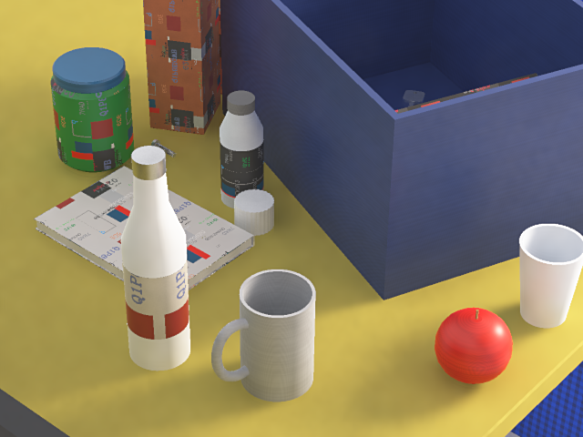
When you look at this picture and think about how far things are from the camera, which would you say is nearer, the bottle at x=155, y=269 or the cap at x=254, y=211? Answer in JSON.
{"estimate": "bottle"}
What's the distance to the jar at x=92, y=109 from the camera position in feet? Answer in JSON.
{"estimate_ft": 5.2}
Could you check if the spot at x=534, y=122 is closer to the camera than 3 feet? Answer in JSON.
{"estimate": false}
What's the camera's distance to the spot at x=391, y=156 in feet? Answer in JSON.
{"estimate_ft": 4.5}
